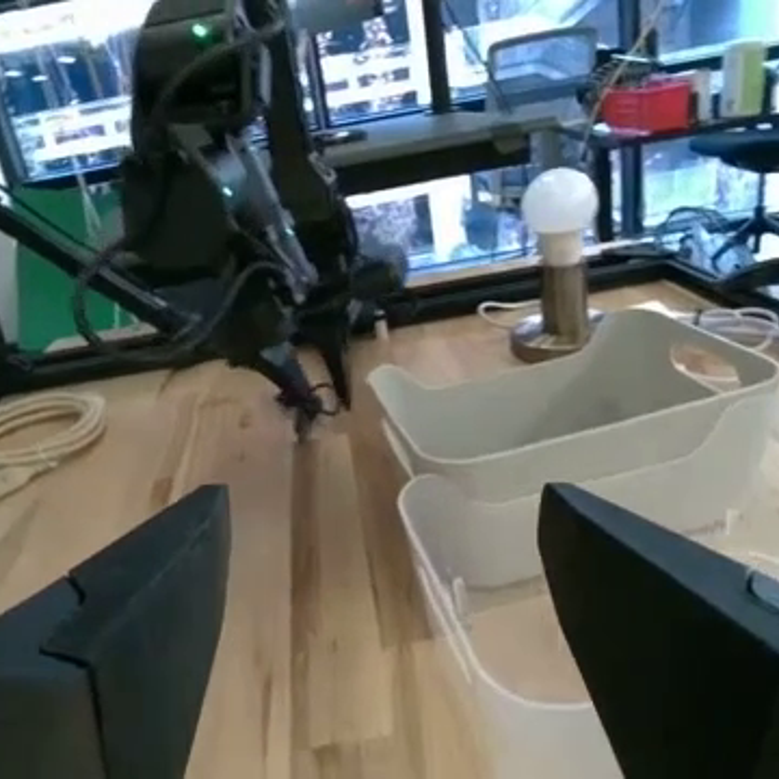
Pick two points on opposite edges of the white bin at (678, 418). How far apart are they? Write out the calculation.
Physical span ~ 21.4 cm
Edges: (371, 375), (764, 436)
Span in pixels = sqrt((764 - 371)**2 + (436 - 375)**2) = 398 px
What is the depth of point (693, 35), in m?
3.36
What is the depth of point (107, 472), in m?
0.55
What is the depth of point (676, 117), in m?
2.21
